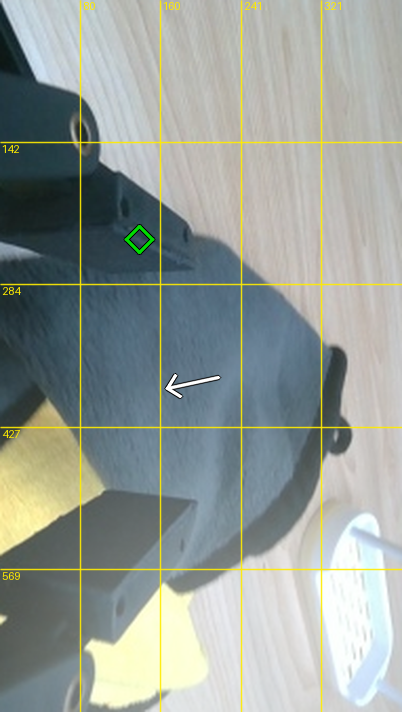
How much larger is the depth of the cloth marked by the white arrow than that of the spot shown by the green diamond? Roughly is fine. The distance from the camera to the cloth marked by the white arrow exceeds that to the spot shown by the green diamond by 0.07 meters.
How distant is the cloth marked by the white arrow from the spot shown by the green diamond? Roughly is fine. The distance from the spot shown by the green diamond to the cloth marked by the white arrow is 0.08 meters.
